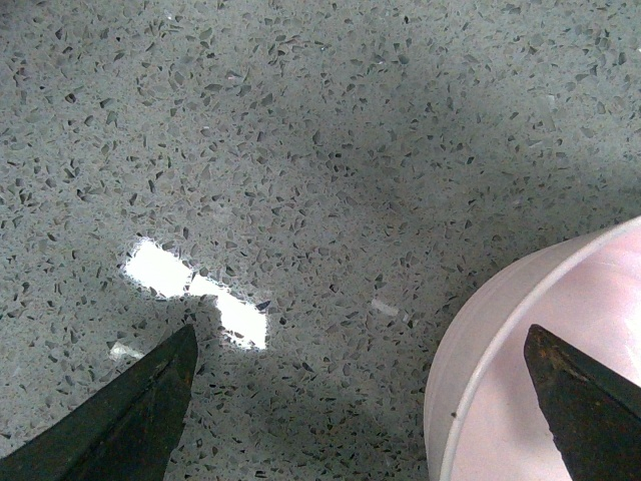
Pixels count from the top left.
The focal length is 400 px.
Query: What distance is the point at [458, 317] from the camera at?
Result: about 11.3 centimetres
Query: Check whether the distance from the camera to the point at [140, 201] exceeds 7 centimetres.
Result: yes
Query: Give an estimate of the distance between the point at [32, 328] and the point at [240, 321].
Result: about 5.8 centimetres
Query: Please report the distance between the lens and the point at [286, 251].
Result: about 11.3 centimetres
Query: How far do you reckon the point at [458, 317] is from the point at [140, 201]?
Result: about 9.4 centimetres
Query: What's the camera depth reading for the point at [209, 321]?
Result: about 11.2 centimetres
